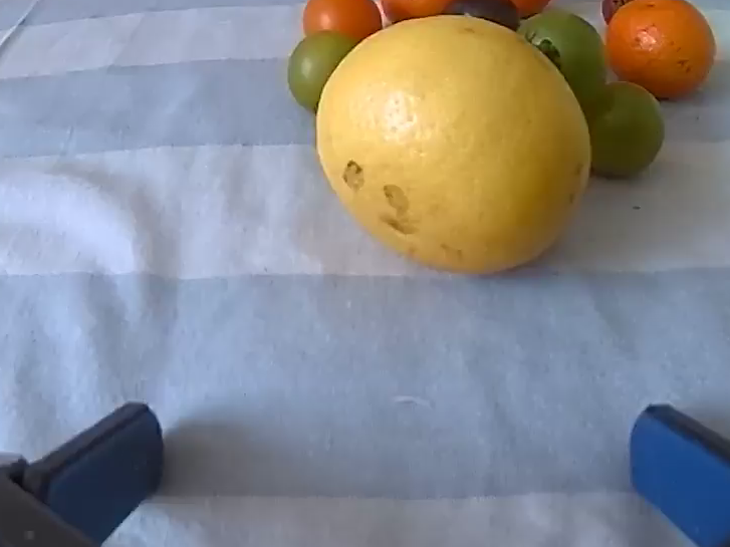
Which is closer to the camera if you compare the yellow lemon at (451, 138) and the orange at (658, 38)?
The yellow lemon

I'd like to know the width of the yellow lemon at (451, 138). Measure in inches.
Approx. 2.4in

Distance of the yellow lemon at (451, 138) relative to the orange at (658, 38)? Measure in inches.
Approx. 5.0in

